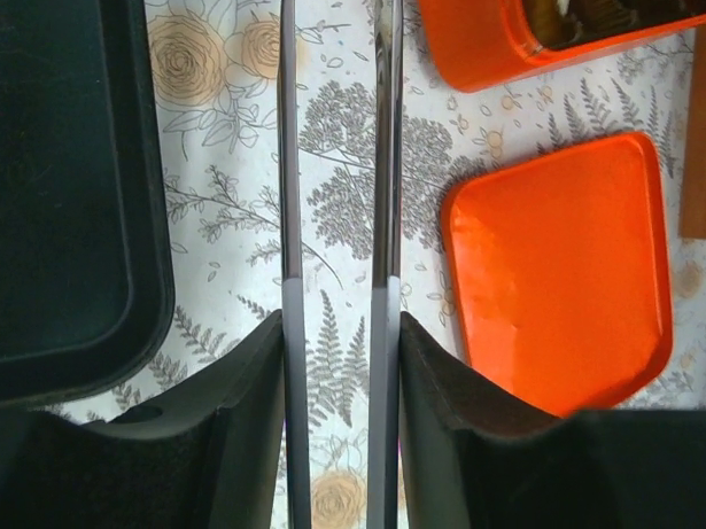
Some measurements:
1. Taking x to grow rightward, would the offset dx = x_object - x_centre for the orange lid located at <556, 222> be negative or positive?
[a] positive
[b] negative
[a]
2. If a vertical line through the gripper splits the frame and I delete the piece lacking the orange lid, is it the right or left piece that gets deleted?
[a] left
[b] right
[a]
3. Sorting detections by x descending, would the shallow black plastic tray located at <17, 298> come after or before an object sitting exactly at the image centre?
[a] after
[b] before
[a]
